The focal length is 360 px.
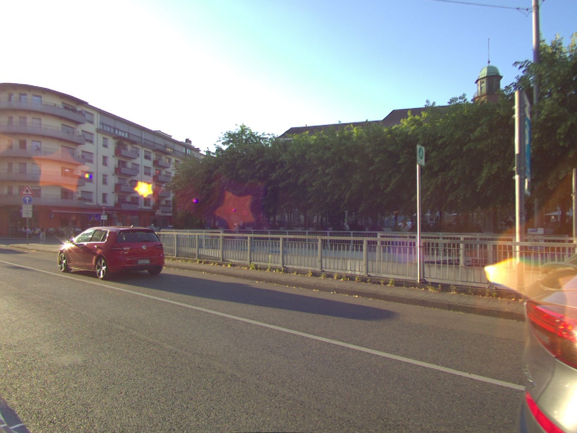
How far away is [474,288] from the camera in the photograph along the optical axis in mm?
11011

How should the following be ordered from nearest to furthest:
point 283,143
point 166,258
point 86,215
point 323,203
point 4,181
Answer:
point 166,258
point 323,203
point 283,143
point 4,181
point 86,215

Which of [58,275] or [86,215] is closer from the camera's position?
[58,275]

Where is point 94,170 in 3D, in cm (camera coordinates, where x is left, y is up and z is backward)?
(2866, 659, -5200)

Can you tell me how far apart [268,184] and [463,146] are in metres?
13.5

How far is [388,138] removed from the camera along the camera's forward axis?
20.6 m

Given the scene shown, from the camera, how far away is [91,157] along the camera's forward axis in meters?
51.9

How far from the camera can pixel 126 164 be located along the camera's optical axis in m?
59.1

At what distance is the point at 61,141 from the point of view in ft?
151

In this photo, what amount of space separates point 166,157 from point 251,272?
65409 mm

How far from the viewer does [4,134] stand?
41.8 meters

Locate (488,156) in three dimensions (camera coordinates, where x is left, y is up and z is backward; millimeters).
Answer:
(-8570, 2501, -15809)

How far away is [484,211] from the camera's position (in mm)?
16585

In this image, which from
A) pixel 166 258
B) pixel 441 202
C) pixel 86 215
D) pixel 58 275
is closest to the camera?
pixel 166 258

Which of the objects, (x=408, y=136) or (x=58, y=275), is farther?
(x=408, y=136)

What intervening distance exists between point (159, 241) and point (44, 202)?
1699 inches

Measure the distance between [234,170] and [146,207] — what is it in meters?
43.7

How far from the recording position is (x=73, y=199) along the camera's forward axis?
48.5 m

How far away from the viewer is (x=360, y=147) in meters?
21.2

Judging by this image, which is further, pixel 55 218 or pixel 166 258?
pixel 55 218

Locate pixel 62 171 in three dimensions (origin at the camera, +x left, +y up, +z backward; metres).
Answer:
(30.30, 5.88, -47.04)

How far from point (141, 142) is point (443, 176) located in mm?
57328

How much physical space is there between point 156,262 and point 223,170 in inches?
701
